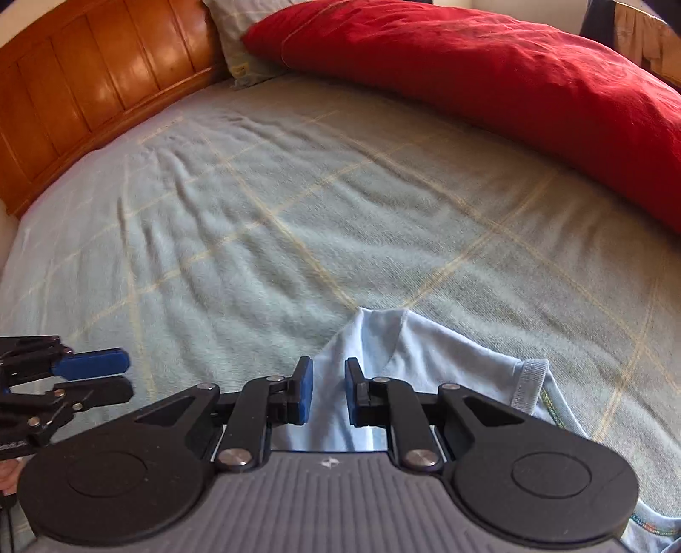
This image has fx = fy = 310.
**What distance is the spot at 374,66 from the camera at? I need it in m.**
0.418 metres

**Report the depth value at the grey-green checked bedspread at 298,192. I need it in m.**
0.313 metres

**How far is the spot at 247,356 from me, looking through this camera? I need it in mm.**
205 millimetres

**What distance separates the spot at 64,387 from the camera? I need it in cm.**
13.5 centimetres

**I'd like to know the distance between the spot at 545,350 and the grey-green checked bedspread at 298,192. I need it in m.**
0.265 metres

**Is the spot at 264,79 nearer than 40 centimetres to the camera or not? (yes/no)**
No

